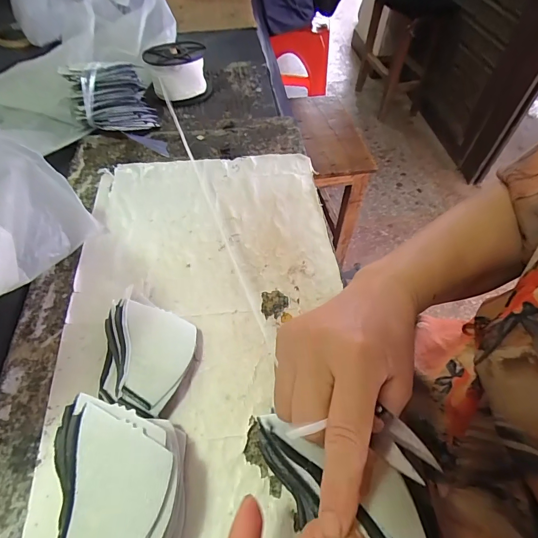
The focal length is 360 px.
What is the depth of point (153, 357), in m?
0.279
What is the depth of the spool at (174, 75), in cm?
54.1
